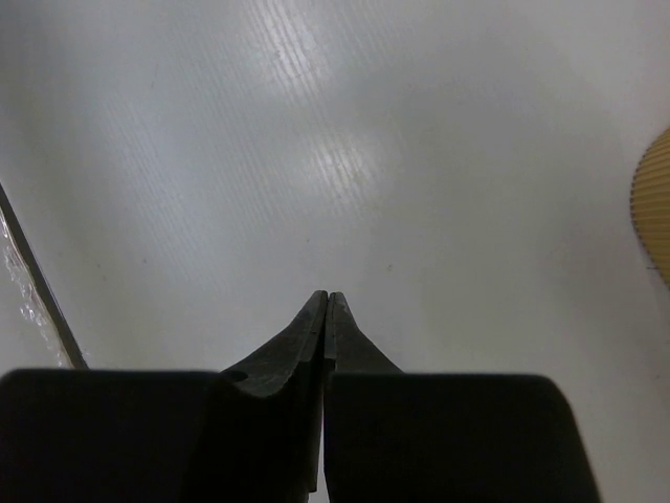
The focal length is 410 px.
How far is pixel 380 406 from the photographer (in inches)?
1.25

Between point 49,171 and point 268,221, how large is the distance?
140mm

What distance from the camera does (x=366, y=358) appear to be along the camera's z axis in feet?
0.28

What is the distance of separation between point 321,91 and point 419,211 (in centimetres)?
9.3

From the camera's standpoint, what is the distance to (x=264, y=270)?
250 millimetres

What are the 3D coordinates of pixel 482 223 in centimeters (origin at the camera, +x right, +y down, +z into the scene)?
(8.3, -1.5, 24.8)

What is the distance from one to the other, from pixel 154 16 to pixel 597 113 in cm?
27.7

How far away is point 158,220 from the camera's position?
0.820ft

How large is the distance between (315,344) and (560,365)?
0.21m

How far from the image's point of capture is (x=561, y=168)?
247 mm

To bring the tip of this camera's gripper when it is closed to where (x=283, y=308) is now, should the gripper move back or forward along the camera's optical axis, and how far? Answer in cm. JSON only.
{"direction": "forward", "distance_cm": 10.1}

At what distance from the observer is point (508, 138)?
0.25m

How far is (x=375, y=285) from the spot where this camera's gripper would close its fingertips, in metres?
0.10

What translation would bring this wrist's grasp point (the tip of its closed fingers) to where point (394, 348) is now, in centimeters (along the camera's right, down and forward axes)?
(3.6, 4.1, 10.0)

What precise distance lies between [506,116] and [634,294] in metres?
0.13

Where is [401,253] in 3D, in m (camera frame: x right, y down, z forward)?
(0.034, 0.003, 0.249)

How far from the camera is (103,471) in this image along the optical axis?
0.095 feet

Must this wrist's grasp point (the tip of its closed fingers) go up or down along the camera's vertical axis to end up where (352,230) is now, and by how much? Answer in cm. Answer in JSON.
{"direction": "up", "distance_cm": 3.0}

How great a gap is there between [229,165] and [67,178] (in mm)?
102

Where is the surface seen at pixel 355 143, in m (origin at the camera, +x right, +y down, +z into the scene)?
(0.007, -0.064, 0.248)

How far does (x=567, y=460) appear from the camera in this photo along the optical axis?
2.9 centimetres

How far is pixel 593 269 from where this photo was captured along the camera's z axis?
24.8cm
